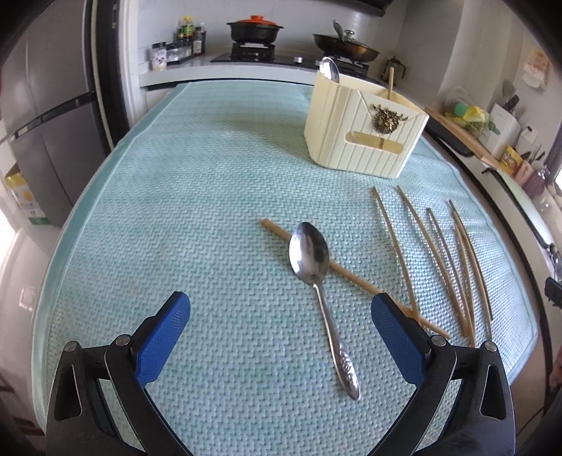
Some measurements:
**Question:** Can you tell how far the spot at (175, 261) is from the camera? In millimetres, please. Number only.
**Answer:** 182

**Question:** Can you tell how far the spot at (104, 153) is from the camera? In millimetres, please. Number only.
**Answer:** 634

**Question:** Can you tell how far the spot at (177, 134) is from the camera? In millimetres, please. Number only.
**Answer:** 322

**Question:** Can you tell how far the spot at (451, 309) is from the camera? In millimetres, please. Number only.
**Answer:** 181

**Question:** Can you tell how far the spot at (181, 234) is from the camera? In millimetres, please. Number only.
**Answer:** 202

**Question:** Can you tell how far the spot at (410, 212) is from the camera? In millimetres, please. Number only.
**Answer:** 273

